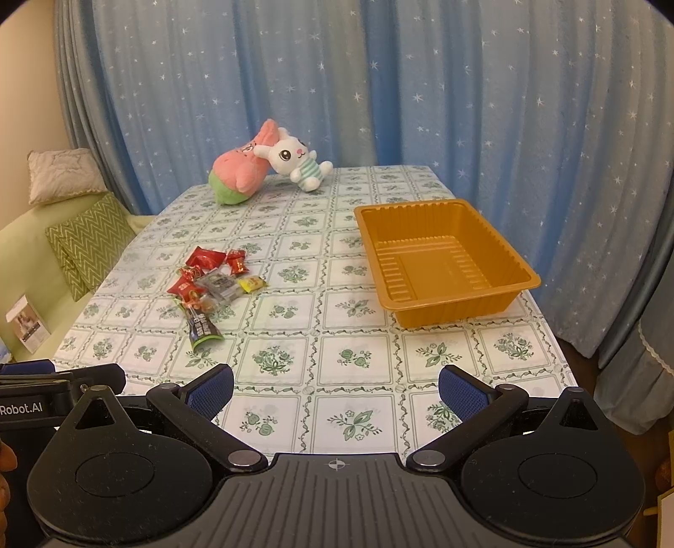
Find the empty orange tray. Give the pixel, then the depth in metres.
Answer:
(447, 270), 0.490 metres

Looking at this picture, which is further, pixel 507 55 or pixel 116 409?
pixel 507 55

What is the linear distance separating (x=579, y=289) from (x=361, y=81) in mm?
1162

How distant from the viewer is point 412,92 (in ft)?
2.659

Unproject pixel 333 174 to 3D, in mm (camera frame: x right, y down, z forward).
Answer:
(-6, -346, 886)

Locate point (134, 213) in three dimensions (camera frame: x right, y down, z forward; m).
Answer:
(-1.070, -0.418, 1.400)

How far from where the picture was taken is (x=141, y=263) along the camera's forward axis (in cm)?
59.9

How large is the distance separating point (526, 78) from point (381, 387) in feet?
3.106

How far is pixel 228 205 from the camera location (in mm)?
777

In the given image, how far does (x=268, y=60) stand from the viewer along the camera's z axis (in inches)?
32.19

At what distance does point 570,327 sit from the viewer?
45.38 inches

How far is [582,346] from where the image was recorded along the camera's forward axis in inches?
44.09

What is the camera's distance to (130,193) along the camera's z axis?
52.59 inches

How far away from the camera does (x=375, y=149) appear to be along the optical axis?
2.953 ft

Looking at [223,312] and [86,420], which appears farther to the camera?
[223,312]

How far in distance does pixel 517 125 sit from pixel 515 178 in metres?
0.180

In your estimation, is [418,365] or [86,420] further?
[418,365]

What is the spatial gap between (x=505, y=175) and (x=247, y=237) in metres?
0.828
